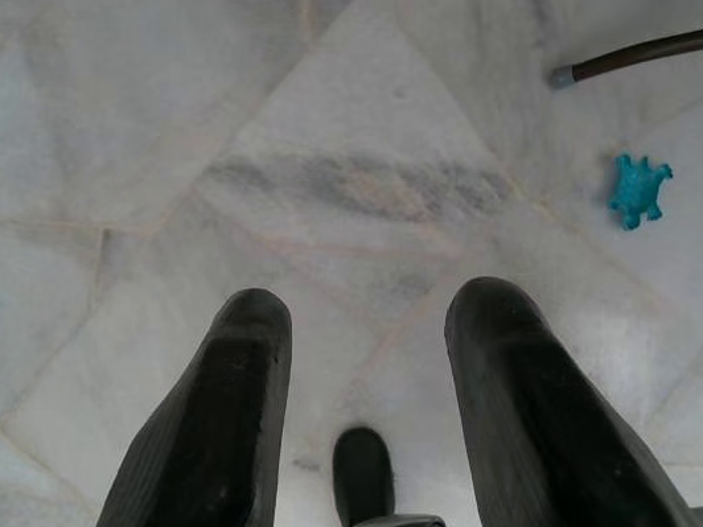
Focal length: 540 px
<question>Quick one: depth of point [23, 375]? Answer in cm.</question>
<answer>65.4</answer>
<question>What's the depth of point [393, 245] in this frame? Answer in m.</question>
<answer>0.679</answer>
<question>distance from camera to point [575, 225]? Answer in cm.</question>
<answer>68.4</answer>
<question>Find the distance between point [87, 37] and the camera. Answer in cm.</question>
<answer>71.8</answer>
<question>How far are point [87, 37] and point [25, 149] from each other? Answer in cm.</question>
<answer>17.3</answer>
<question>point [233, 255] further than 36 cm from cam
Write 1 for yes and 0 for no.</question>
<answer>1</answer>
